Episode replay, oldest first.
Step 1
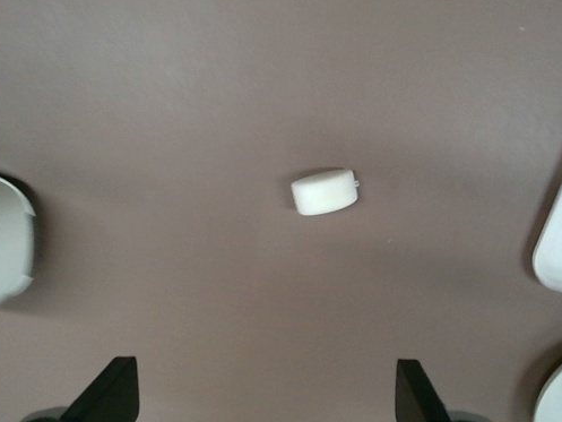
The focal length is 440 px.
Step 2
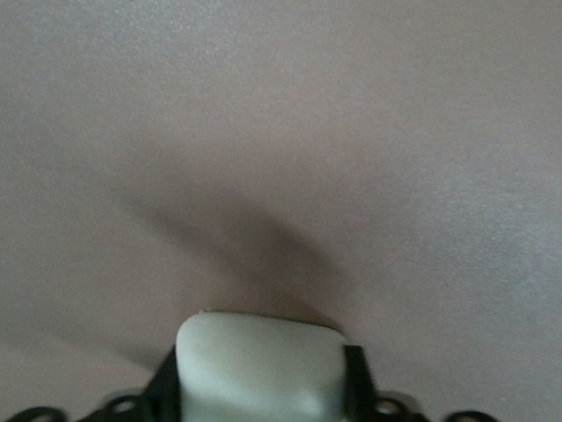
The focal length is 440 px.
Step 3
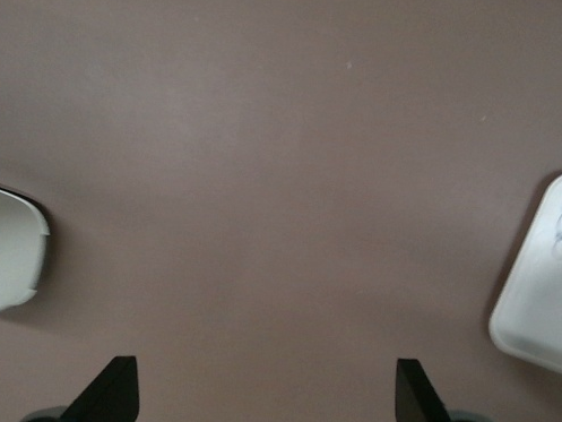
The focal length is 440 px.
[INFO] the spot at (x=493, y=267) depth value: 0.504 m.
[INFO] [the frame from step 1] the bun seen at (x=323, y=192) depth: 0.432 m.
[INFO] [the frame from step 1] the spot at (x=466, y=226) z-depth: 0.466 m.
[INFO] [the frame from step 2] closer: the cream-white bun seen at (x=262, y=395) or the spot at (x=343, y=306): The cream-white bun seen at (x=262, y=395).
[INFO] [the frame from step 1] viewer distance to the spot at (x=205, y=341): 0.507 m.
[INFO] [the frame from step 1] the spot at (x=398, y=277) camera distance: 0.482 m.
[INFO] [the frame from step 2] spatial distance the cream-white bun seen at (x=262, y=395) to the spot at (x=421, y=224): 0.076 m.
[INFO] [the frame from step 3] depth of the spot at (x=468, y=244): 0.504 m.
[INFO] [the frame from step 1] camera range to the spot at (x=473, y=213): 0.462 m.
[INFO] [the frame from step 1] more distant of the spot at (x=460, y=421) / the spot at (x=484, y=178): The spot at (x=484, y=178).
